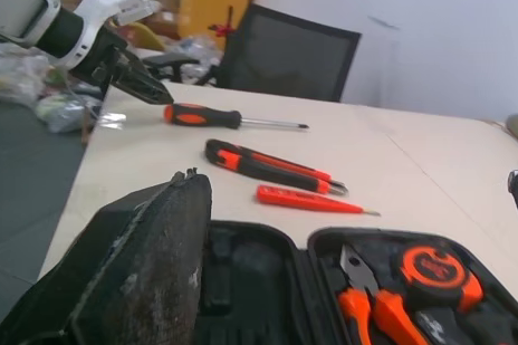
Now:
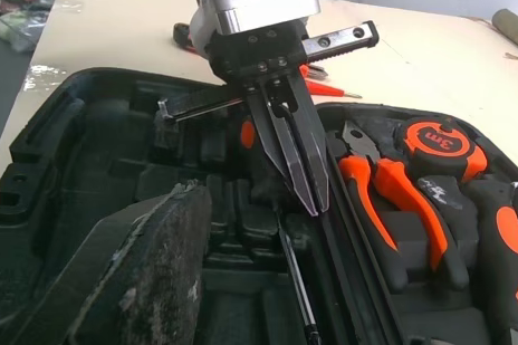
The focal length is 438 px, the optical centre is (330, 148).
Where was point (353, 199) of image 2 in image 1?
[353, 341]
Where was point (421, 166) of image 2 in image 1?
[418, 299]
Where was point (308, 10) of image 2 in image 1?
moved
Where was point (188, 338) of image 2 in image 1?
on the gripper
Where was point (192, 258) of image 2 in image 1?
on the gripper
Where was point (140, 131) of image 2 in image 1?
hidden
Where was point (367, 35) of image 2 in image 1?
moved
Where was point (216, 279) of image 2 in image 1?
out of view
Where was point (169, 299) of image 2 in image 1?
on the gripper
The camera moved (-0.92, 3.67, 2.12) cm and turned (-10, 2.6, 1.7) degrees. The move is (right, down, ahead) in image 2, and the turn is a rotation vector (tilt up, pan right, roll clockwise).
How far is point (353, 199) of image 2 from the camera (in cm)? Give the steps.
Match in image 1: (353, 341)
Lens distortion: small
Without the rotation = (353, 341) rotated by (10, -2.6, -1.7) degrees = (337, 255)
Disparity in y = 255 - 199 = 56 px
Pixels from centre = 255 - 148 = 107 px
Depth = (focal length * move down - pixels from centre * move ahead) / disparity = (438 * 3.67 - 107 * 2.12) / 56 = (1607.46 - 226.84) / 56 = 1380.62 / 56 = 24.7 cm
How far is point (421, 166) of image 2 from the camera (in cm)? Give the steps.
Match in image 1: (418, 299)
Lens distortion: small
Without the rotation = (418, 299) rotated by (10, -2.6, -1.7) degrees = (397, 214)
Disparity in y = 214 - 166 = 48 px
Pixels from centre = 214 - 148 = 66 px
Depth = (focal length * move down - pixels from centre * move ahead) / disparity = (438 * 3.67 - 66 * 2.12) / 48 = (1607.46 - 139.92) / 48 = 1467.54 / 48 = 30.6 cm
